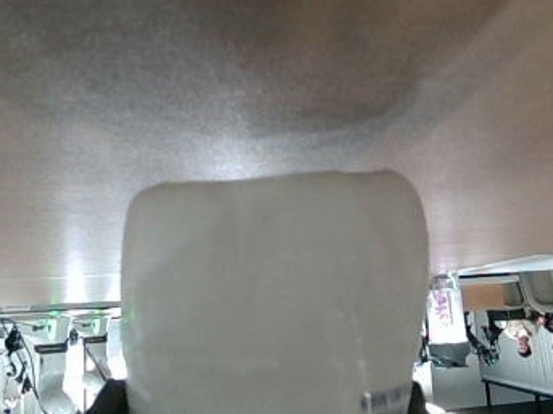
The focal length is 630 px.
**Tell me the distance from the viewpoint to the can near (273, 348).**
12.6 centimetres

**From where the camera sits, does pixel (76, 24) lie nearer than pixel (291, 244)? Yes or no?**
yes

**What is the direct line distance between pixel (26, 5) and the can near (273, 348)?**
7.6 centimetres

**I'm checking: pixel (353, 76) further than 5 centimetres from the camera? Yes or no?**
yes

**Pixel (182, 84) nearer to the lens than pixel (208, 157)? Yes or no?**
yes

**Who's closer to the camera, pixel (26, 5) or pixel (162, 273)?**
pixel (26, 5)

